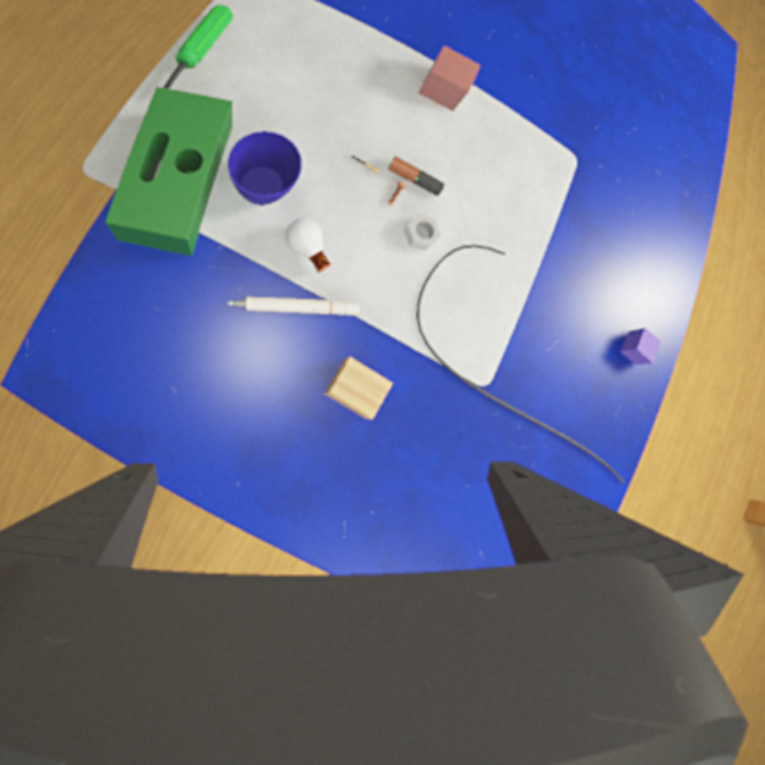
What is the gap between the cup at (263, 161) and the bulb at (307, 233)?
roughly 20mm
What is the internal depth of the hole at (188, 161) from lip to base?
roughly 40mm
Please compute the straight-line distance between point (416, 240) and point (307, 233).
roughly 93mm
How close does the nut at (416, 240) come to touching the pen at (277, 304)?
roughly 69mm
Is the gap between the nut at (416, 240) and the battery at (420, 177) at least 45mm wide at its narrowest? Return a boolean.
false
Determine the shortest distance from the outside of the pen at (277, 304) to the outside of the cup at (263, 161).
roughly 73mm
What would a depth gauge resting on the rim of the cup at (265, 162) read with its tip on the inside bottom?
roughly 43mm
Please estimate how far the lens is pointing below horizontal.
roughly 74°
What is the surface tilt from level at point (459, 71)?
roughly 0°
